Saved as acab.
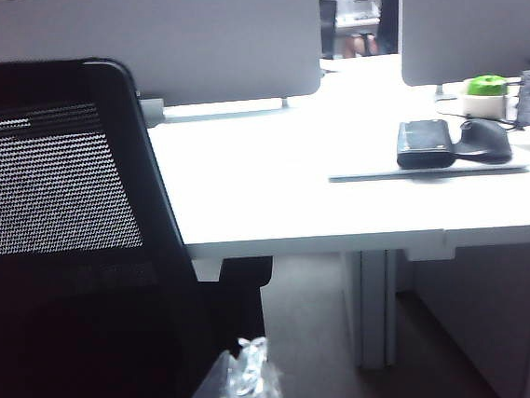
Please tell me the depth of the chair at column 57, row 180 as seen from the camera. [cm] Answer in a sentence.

The chair at column 57, row 180 has a depth from the camera of 42.4 centimeters.

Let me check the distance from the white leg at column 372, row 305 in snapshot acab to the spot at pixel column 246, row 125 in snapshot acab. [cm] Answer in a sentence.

Between the white leg at column 372, row 305 in snapshot acab and the spot at pixel column 246, row 125 in snapshot acab, the distance is 62.6 centimeters.

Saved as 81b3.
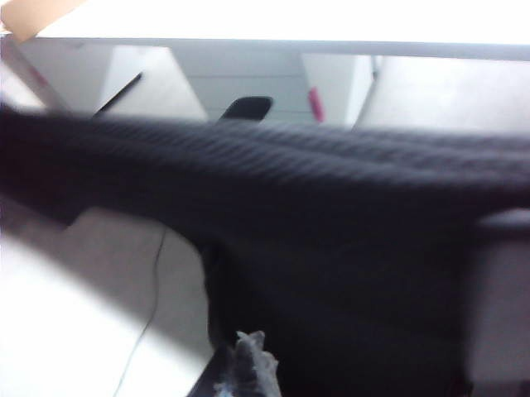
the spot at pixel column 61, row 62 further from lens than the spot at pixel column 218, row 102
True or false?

true

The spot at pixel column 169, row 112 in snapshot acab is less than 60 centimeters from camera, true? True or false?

false

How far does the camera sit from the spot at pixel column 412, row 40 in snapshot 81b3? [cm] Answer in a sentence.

Measured from the camera, the spot at pixel column 412, row 40 in snapshot 81b3 is 46.2 centimeters away.

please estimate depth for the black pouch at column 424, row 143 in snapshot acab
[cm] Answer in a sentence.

The photo places the black pouch at column 424, row 143 in snapshot acab at a depth of 64.3 centimeters.

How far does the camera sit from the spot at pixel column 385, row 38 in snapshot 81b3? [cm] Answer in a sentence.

The distance between the camera and the spot at pixel column 385, row 38 in snapshot 81b3 comes out to 48.2 centimeters.

